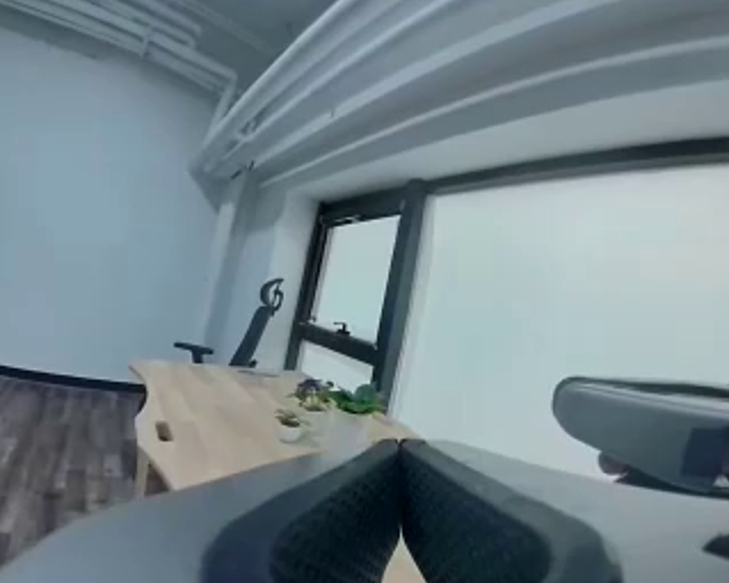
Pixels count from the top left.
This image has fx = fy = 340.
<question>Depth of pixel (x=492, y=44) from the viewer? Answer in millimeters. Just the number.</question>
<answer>950</answer>
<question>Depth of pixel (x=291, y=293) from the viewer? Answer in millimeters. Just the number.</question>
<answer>2301</answer>
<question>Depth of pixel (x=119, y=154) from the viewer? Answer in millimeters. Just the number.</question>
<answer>2392</answer>
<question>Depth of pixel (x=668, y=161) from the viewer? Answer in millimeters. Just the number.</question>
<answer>845</answer>
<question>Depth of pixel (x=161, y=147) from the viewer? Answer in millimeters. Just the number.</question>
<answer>2591</answer>
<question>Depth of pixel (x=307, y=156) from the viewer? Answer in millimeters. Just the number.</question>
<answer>2136</answer>
